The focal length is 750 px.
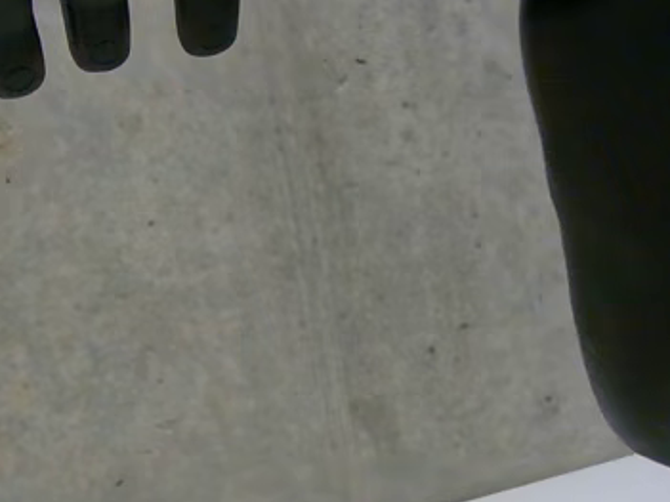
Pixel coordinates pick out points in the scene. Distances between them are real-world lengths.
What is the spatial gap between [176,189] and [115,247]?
7.3 cm

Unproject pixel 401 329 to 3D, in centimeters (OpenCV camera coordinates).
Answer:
(6.1, 7.4, 71.2)

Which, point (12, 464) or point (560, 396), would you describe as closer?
point (12, 464)

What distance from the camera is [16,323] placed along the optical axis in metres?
0.601

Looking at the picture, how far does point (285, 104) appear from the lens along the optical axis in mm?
676

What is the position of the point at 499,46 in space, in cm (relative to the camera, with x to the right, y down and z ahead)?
(15.1, -19.0, 74.2)

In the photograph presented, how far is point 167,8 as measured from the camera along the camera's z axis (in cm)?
64.2

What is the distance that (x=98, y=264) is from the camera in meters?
0.623

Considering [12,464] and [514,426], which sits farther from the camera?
[514,426]

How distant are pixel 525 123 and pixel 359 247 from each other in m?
0.204

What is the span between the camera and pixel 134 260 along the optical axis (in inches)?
24.92

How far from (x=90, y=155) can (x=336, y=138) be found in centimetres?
21.9

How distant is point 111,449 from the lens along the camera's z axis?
62.6 centimetres

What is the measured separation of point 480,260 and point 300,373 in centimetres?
20.4

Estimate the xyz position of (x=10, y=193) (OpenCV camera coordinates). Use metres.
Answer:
(-0.270, -0.049, 0.600)

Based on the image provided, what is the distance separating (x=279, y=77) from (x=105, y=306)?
0.253 meters

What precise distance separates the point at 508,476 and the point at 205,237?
0.380 m

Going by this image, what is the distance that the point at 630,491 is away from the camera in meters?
0.705

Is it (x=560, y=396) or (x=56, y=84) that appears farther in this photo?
(x=560, y=396)

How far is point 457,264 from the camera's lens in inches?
28.73

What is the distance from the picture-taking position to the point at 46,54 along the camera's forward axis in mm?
610
